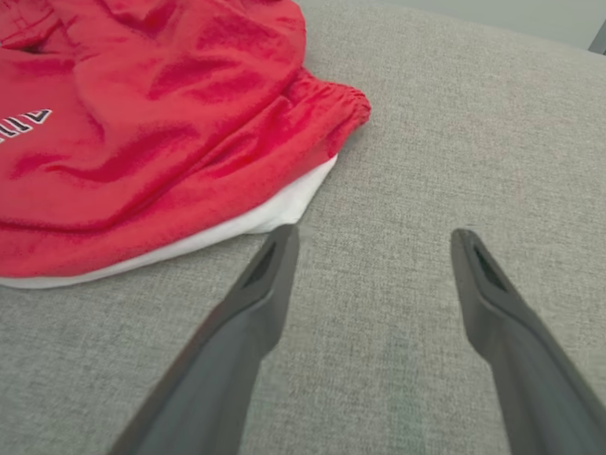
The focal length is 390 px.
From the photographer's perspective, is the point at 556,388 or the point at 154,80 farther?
the point at 154,80

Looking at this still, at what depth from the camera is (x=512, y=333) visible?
6.7 cm

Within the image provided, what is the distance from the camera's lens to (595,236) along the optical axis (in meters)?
0.158

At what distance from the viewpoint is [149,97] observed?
0.169 meters

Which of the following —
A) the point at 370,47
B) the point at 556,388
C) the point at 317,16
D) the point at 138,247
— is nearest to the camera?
the point at 556,388

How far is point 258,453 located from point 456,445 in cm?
6.1

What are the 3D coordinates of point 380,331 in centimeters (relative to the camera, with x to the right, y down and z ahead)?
(2.8, 3.7, 13.6)

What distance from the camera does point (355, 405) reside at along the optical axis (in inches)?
4.85

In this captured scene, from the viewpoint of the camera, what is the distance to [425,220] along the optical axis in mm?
162

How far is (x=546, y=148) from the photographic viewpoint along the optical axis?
19.3cm

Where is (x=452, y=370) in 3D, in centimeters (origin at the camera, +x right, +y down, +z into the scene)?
(5.2, 5.0, 12.8)

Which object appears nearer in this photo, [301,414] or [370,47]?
[301,414]

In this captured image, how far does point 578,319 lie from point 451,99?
141 millimetres

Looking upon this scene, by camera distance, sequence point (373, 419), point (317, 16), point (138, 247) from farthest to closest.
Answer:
point (317, 16) > point (138, 247) > point (373, 419)

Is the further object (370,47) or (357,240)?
(370,47)

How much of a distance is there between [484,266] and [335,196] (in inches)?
3.67

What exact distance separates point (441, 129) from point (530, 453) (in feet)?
0.565

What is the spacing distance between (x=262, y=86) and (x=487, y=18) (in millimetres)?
556

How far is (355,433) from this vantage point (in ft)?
0.390

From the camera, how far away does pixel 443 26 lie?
0.941ft

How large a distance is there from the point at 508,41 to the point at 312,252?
25.9 centimetres

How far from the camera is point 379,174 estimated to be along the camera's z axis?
6.98 inches

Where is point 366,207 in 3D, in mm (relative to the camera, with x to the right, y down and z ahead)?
(28, -9, 166)
